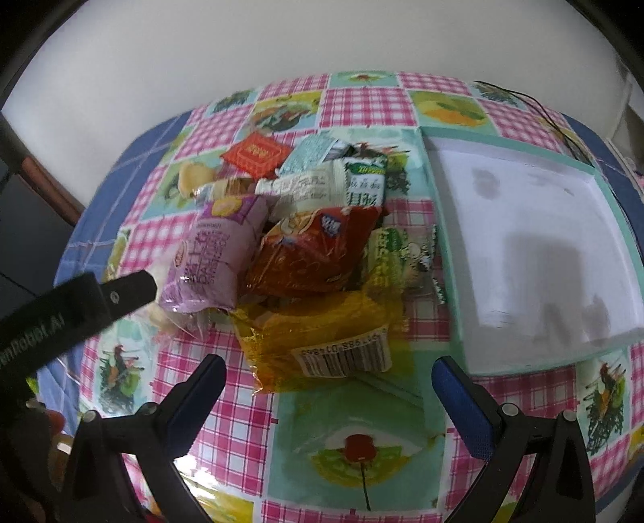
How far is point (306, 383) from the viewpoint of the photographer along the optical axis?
14.5 cm

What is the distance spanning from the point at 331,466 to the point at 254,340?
9.6 cm

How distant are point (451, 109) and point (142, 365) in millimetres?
486

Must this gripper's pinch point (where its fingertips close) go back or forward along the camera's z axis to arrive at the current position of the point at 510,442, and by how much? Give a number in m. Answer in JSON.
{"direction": "back", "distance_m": 0.085}

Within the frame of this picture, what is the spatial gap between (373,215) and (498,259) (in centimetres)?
11.9

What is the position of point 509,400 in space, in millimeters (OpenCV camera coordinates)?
(130, 83, 125)

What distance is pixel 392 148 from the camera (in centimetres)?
23.7

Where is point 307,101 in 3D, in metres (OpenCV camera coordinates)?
(-0.028, -0.275, 0.300)

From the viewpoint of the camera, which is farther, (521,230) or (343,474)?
(521,230)

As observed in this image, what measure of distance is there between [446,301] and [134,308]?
0.184 meters

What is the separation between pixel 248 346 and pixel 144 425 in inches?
3.23

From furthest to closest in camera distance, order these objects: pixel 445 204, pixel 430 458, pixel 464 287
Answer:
1. pixel 445 204
2. pixel 464 287
3. pixel 430 458

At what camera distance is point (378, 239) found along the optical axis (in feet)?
0.550

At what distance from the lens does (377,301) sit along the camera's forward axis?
0.143m

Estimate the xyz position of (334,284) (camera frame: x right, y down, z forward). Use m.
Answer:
(0.005, 0.001, 0.136)

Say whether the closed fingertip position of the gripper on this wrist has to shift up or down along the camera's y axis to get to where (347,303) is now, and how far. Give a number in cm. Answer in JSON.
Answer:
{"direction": "up", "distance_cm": 2.6}

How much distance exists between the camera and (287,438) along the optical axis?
0.460ft

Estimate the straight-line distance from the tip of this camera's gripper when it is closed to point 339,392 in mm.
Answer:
42

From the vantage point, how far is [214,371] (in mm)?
92

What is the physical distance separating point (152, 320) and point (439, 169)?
0.298 meters

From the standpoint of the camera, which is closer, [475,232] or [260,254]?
[260,254]

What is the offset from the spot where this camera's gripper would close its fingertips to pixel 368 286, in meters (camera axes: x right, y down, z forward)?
(0.025, -0.035, 0.025)

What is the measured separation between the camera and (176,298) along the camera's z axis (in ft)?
0.443

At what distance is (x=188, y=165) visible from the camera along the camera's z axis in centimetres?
23.0

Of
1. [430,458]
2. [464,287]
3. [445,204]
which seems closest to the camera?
[430,458]

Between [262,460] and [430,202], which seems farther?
[430,202]

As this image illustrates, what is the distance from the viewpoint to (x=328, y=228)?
132mm
